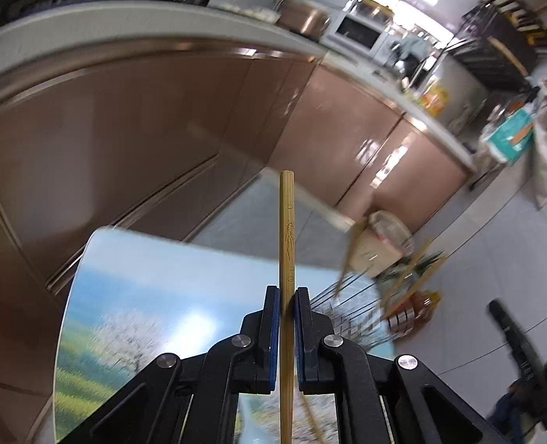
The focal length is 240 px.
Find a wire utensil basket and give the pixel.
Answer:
(344, 308)

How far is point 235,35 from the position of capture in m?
0.36

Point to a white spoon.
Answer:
(256, 441)

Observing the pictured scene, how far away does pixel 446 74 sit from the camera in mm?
1027

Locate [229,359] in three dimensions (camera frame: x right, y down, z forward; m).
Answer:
(-0.014, 0.043, 0.067)

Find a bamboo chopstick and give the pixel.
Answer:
(286, 233)

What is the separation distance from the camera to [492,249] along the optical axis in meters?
0.69

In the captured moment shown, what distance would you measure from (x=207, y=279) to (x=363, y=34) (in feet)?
5.26

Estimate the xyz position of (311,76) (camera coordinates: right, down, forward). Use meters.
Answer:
(0.165, -0.675, 0.963)

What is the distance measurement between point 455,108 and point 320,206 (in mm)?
1119

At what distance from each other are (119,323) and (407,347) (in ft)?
3.60

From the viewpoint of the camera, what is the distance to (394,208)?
3.818 ft

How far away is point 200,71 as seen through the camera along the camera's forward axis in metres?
0.37

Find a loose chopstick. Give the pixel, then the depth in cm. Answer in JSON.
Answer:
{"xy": [313, 422], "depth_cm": 27.8}

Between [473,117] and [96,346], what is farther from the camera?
[473,117]

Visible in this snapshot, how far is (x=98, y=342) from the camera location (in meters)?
0.24

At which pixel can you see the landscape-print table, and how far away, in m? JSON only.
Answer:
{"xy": [132, 284], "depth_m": 0.323}

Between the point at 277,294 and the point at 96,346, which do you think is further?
the point at 96,346

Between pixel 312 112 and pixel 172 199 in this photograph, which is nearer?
pixel 172 199

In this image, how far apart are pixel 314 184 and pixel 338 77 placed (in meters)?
0.59

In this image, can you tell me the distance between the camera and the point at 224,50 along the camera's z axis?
0.38m

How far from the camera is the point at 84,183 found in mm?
280
